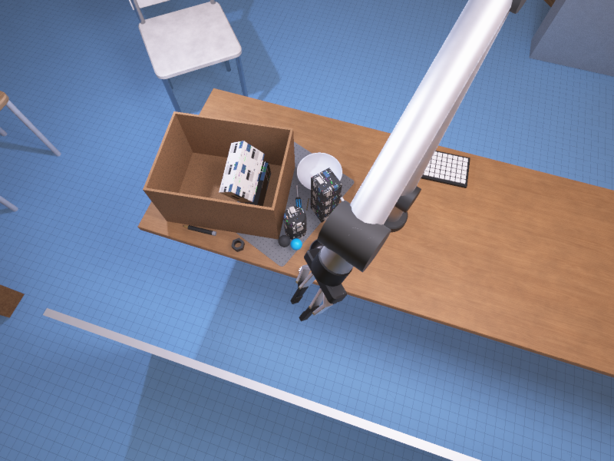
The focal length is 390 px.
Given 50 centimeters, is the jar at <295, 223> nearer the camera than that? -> no
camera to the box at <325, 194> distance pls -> about 118 centimeters
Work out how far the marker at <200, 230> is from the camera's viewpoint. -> about 134 centimeters
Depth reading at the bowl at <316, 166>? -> about 146 centimeters
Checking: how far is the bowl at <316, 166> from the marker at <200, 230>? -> about 48 centimeters
